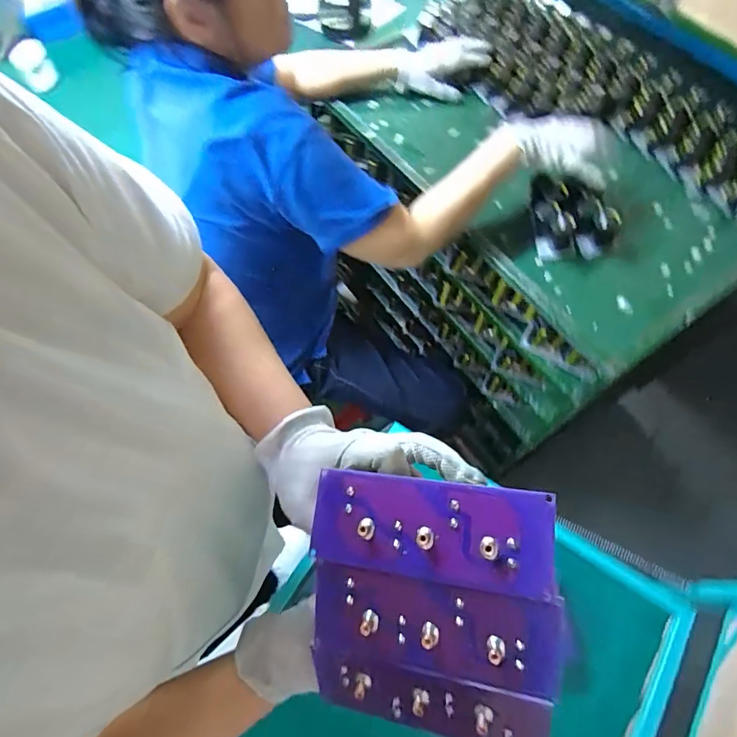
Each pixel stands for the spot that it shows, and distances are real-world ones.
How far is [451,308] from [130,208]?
2.510ft

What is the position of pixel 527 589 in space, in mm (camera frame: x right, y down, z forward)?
(83, 115, 235)

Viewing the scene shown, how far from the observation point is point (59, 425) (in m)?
0.200

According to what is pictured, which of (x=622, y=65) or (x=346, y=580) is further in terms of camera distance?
(x=622, y=65)

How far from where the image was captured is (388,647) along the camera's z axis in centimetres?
25.9

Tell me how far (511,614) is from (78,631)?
211 millimetres

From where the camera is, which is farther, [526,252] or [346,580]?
[526,252]

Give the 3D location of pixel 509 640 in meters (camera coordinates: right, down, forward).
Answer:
(0.075, 0.145, 0.240)

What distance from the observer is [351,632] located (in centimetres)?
26.4

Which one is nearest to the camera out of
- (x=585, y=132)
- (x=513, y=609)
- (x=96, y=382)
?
(x=96, y=382)

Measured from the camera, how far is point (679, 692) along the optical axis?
0.660 m

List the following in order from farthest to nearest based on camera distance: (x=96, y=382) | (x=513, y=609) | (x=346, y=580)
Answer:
(x=346, y=580), (x=513, y=609), (x=96, y=382)

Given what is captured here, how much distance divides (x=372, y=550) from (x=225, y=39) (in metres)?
0.621

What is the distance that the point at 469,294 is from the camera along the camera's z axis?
0.843m

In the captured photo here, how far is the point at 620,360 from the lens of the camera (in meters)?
0.637

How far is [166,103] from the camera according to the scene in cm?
61.3

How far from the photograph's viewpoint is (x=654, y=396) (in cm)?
153.3

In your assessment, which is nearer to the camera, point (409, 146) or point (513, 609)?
point (513, 609)

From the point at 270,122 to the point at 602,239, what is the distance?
53.3 centimetres

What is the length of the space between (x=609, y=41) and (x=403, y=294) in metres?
0.641

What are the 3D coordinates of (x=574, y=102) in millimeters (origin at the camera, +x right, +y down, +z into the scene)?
(382, -494, 835)

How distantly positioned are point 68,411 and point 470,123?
90.1 centimetres

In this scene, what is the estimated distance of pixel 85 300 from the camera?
0.716 feet
